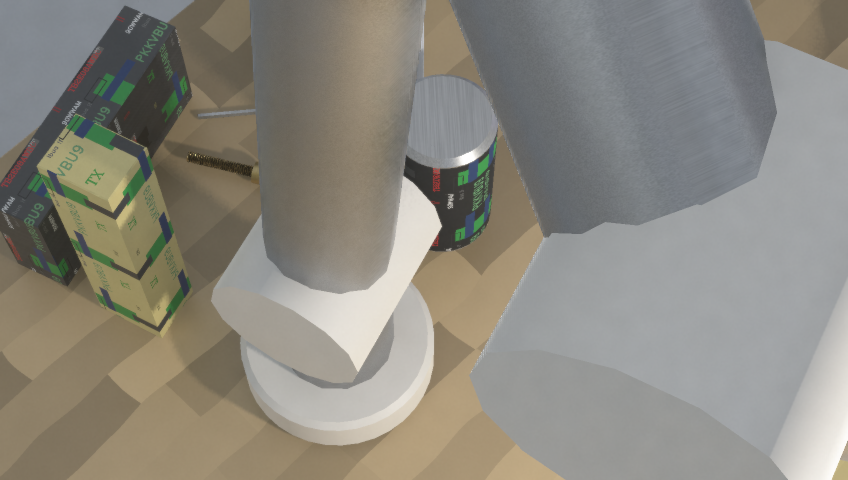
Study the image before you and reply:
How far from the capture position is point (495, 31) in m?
0.371

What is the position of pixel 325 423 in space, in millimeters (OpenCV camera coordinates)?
(-60, 111, 922)

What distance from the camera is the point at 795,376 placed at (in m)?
0.351

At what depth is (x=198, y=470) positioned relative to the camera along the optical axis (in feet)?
3.098

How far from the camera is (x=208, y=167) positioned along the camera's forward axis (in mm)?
1040

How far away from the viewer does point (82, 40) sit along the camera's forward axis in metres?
2.094

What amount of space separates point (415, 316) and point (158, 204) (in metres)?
0.179

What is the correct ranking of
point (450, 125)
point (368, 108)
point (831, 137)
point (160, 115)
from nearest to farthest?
point (831, 137) < point (368, 108) < point (450, 125) < point (160, 115)

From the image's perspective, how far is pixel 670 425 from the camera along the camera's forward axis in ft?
1.168

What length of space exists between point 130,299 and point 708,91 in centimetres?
63.9

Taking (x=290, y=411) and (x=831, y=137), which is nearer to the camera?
(x=831, y=137)

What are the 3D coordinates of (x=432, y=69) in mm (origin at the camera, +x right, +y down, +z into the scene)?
(6, -121, 1076)

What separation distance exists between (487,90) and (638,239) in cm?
5.9

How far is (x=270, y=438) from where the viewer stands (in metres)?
0.954

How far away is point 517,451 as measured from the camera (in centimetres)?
95.0

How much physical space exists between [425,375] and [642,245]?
585 millimetres

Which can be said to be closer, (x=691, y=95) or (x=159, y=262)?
(x=691, y=95)
